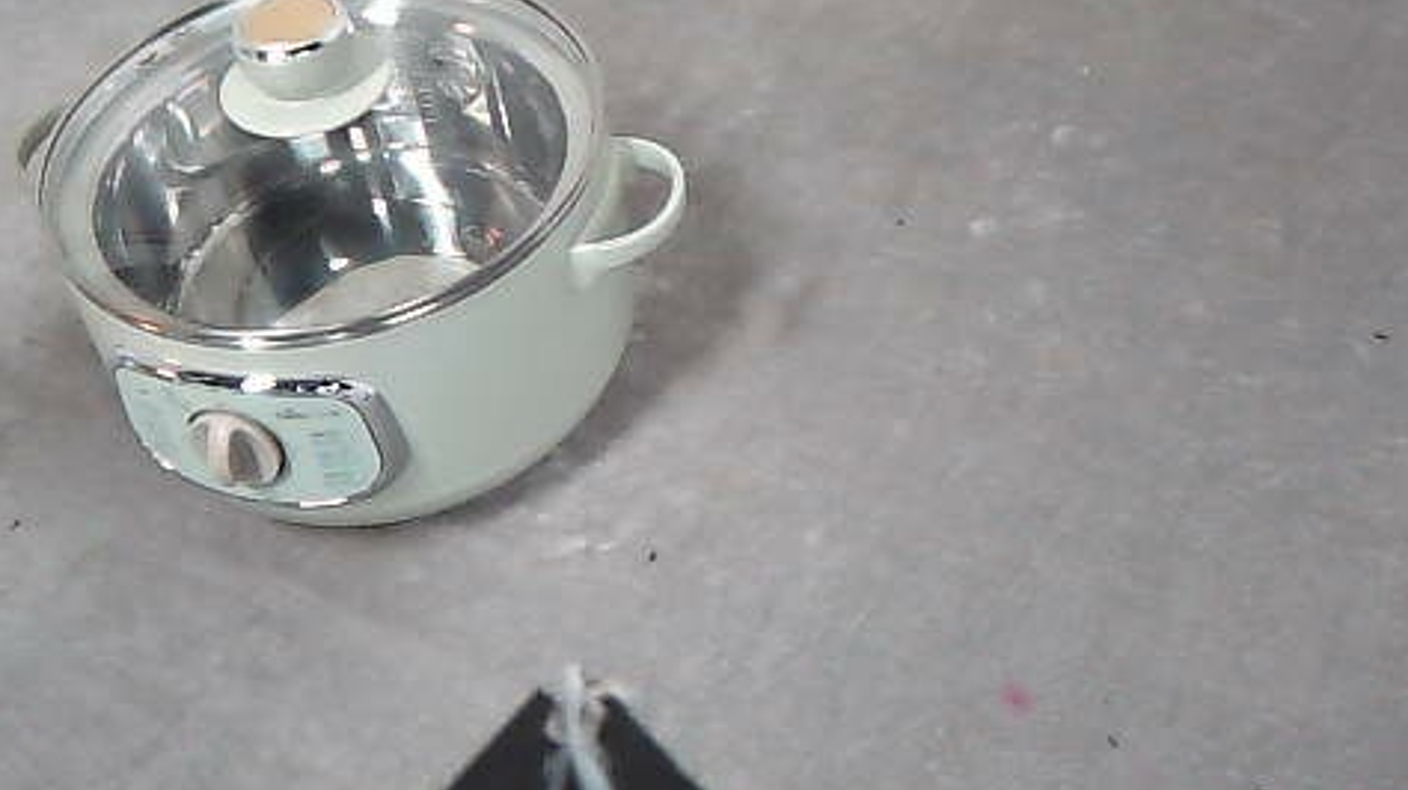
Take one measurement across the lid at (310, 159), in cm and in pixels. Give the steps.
Real span ≈ 23.2 cm
Edges: (44, 206), (597, 109)
Span in the image = √((597 - 44)² + (206 - 109)²) = 561 px
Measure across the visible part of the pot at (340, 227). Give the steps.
Real span ≈ 21.9 cm
Edges: (106, 361), (603, 127)
Span in the image = √((603 - 106)² + (361 - 127)²) = 549 px
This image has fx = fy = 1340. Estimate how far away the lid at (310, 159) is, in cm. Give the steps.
Distance from the camera = focal length × real span / span in the image = 1340 × 23.2 / 561 = 55.4 cm
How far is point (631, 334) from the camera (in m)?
0.66
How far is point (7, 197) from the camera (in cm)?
76.2
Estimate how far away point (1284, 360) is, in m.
0.60
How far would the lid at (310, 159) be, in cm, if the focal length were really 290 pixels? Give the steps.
Distance from the camera = focal length × real span / span in the image = 290 × 23.2 / 561 = 12.0 cm
